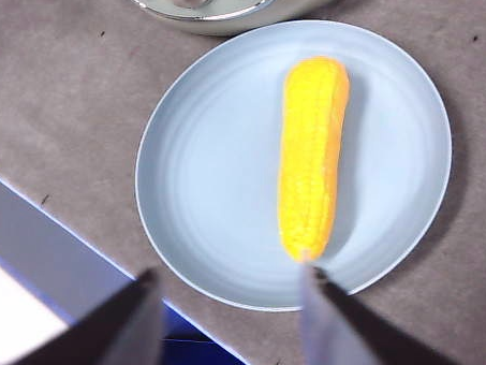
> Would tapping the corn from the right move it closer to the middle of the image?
yes
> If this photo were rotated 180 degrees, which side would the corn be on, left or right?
left
